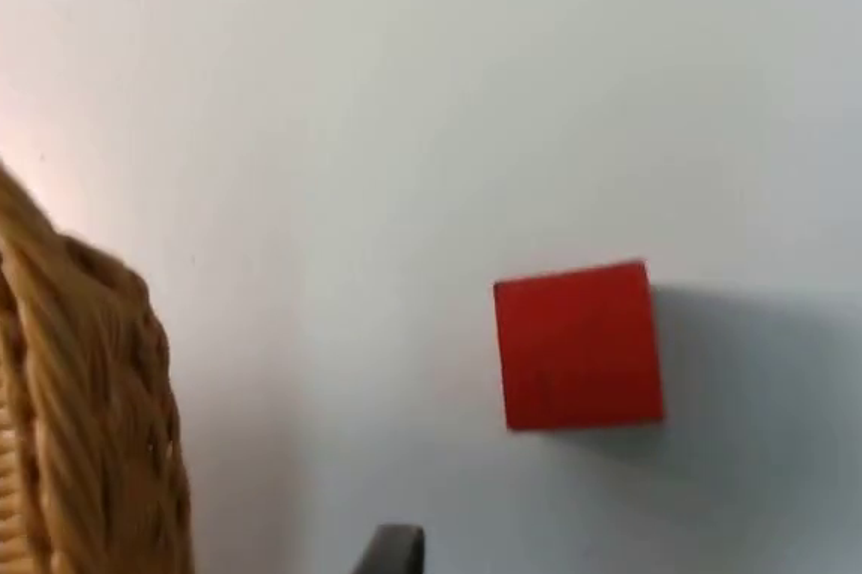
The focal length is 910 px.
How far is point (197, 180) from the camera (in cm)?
38.3
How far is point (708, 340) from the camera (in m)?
0.322
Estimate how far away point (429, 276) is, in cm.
35.2
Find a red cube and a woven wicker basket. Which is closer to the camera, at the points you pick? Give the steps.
Red cube: at (579, 345), depth: about 28.5 cm
Woven wicker basket: at (69, 471), depth: about 19.7 cm
Comparison: 19.7 < 28.5
Closer: woven wicker basket
